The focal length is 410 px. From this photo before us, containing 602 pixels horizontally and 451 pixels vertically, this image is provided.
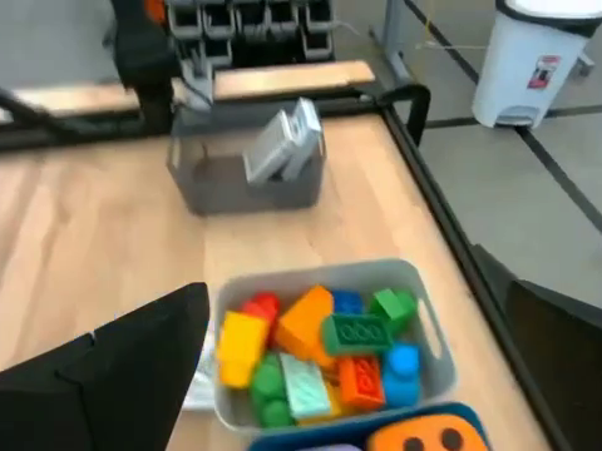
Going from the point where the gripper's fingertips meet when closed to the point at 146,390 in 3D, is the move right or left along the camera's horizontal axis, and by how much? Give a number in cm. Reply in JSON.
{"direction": "left", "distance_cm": 4.4}

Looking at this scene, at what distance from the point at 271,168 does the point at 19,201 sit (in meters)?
0.352

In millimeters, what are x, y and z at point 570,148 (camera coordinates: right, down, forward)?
(1343, -385, 1961)

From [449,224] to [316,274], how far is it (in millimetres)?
211

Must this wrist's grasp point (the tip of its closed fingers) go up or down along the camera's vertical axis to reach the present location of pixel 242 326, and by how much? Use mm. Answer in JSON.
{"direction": "down", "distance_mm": 64}

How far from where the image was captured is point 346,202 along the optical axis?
55.9 centimetres

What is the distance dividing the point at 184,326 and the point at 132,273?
43.3cm

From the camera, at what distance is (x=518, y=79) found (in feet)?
6.062

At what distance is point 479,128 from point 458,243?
1840 mm

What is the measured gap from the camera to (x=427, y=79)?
7.926ft

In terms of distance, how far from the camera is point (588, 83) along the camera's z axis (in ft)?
7.728

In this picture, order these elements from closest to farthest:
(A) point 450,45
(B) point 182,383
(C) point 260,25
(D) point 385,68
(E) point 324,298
(B) point 182,383, (E) point 324,298, (C) point 260,25, (D) point 385,68, (A) point 450,45

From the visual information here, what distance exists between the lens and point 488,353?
0.410 metres

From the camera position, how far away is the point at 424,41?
9.005 ft

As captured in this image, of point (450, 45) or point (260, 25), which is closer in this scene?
point (260, 25)

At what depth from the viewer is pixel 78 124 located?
0.642 metres

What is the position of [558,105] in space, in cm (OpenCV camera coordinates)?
(144.6, -67.2, 220.6)

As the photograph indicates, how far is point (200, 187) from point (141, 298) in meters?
0.150

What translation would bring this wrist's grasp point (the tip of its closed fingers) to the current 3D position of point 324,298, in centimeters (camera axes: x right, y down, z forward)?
(0.8, 5.2, 28.4)

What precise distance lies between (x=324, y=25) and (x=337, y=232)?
6.406ft

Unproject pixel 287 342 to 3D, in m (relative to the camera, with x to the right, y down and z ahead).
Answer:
(-0.011, 0.105, 0.365)

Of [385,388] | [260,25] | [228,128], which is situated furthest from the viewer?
[260,25]

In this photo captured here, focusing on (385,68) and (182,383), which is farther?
(385,68)

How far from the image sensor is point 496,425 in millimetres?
365

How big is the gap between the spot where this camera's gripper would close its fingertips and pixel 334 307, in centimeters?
29.6

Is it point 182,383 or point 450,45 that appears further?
point 450,45

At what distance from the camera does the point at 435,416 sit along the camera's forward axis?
0.299 metres
